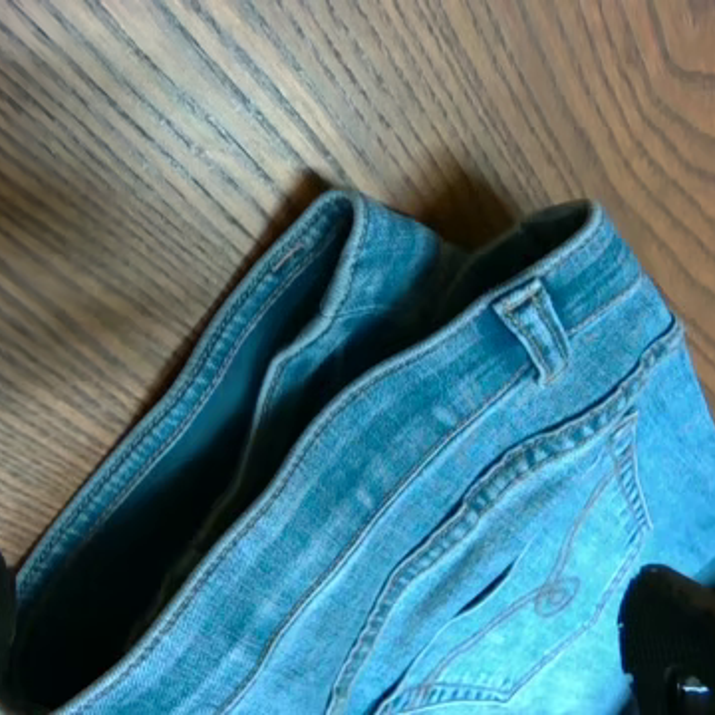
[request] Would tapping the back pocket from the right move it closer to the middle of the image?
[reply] yes
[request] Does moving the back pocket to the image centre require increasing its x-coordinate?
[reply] no
